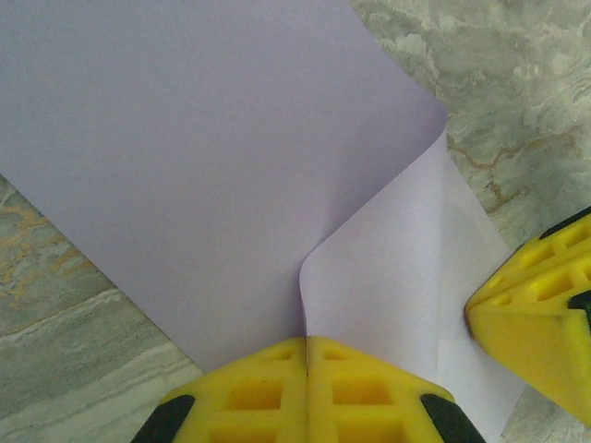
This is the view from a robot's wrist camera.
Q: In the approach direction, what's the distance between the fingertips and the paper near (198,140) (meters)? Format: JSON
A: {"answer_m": 0.018}
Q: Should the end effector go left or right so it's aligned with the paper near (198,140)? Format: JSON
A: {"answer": "left"}
